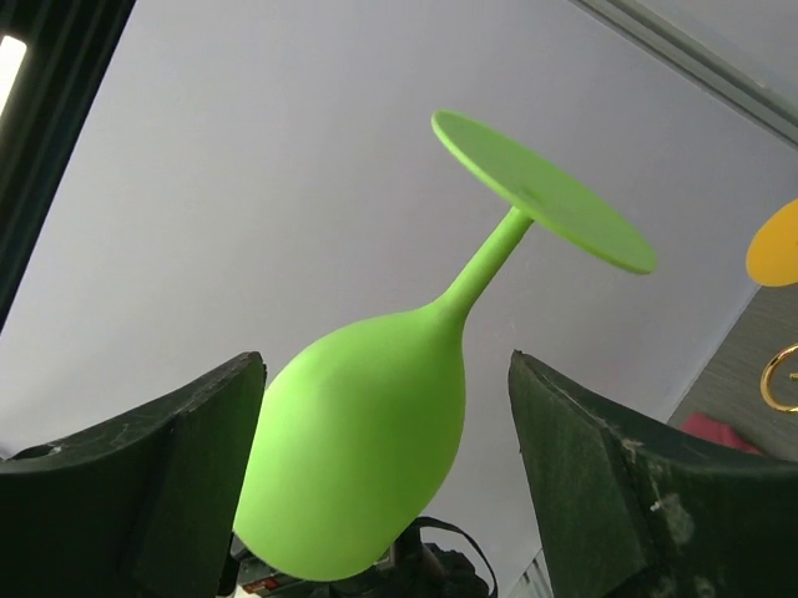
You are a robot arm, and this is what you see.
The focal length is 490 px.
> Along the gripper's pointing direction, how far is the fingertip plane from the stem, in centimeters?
The fingertips would draw level with the stem after a forward move of 2.2 cm.
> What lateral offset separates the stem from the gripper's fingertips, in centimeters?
The horizontal offset in the image from the tool tip to the stem is 2.5 cm to the right.
